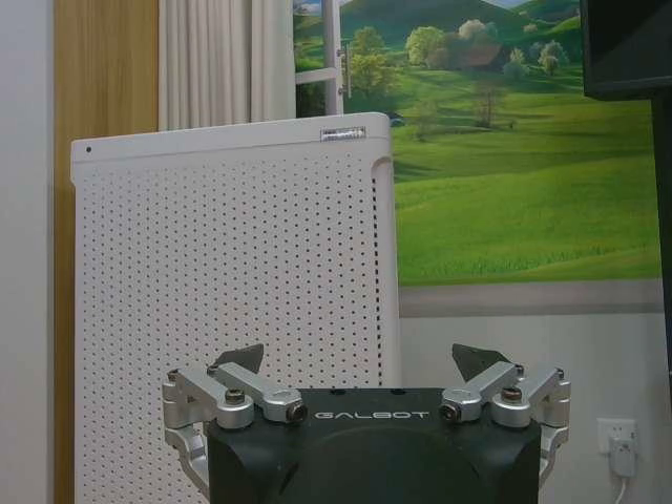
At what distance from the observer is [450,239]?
3.560ft

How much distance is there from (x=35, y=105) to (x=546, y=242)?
1150mm

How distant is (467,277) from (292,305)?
602 mm

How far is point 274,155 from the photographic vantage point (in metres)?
0.648

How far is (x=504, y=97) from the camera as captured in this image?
1.069 meters

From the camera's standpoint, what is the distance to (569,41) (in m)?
1.043

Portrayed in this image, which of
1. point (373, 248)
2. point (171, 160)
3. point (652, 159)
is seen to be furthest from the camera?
point (652, 159)

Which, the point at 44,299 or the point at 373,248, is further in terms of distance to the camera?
the point at 44,299

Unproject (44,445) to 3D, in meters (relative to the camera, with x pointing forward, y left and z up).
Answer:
(0.727, 0.516, -0.333)

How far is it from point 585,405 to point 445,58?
961mm

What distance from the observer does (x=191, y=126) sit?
107.6cm

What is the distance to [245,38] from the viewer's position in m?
1.072

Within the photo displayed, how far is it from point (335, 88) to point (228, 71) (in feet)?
0.961

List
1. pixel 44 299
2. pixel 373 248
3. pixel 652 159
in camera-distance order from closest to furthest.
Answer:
pixel 373 248 → pixel 44 299 → pixel 652 159

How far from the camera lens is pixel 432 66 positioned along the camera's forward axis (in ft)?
3.641

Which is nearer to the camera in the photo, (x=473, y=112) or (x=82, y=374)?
(x=82, y=374)

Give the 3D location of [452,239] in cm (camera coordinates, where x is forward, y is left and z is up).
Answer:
(108.5, -30.3, 4.7)

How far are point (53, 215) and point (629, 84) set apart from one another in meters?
1.114

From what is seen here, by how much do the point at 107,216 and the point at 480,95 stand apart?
3.049 ft

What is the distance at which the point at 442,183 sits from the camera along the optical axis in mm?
1094

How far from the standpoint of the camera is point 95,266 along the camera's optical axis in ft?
2.271

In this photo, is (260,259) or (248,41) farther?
(248,41)

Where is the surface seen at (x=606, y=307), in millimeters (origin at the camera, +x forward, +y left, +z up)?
(1007, -664, -122)
